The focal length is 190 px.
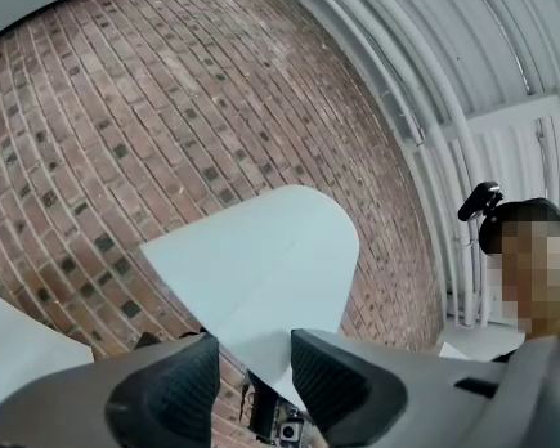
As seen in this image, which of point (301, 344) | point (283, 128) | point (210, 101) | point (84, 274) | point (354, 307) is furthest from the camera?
point (354, 307)

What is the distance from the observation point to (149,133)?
47.1 cm

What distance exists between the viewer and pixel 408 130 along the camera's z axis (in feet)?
4.206

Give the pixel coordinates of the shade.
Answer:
(264, 265)

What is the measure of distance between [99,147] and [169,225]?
31.1 centimetres

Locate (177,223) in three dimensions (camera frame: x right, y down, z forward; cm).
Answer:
(-28.6, -0.5, 49.6)

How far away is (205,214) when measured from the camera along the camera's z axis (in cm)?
54.1

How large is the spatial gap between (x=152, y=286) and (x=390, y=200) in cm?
124.3

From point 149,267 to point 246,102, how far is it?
648mm

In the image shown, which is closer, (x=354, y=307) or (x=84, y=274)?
(x=84, y=274)

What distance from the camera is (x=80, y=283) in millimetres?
336

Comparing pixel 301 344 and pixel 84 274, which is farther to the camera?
pixel 84 274

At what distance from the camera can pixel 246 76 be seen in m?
0.667

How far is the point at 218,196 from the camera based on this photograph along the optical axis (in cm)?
56.8

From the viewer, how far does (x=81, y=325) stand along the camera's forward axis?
0.318m

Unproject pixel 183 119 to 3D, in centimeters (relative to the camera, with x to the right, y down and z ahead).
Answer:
(-29.3, -33.7, 52.9)

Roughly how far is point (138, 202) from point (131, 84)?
40.4cm

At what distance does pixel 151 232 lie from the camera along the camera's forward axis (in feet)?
1.495
